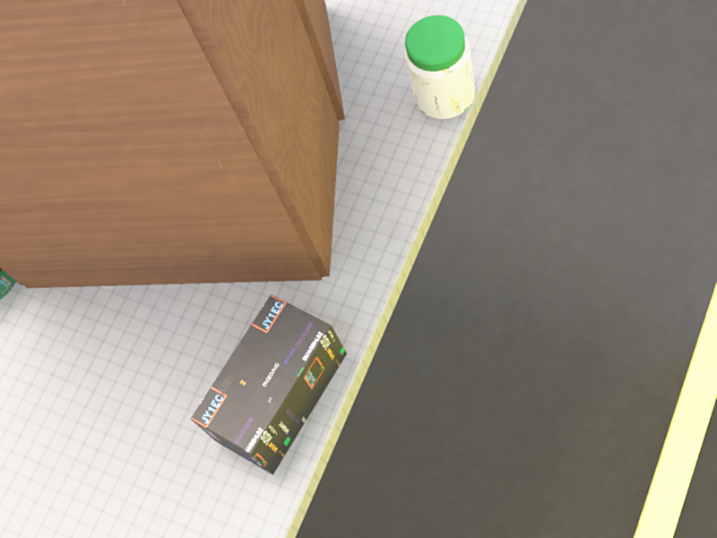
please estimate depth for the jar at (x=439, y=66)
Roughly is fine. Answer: about 960 mm
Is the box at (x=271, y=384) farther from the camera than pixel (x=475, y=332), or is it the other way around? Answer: pixel (x=475, y=332)
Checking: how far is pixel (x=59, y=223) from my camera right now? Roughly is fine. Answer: about 907 mm
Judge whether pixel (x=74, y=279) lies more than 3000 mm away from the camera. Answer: no
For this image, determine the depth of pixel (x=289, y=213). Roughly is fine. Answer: about 875 mm
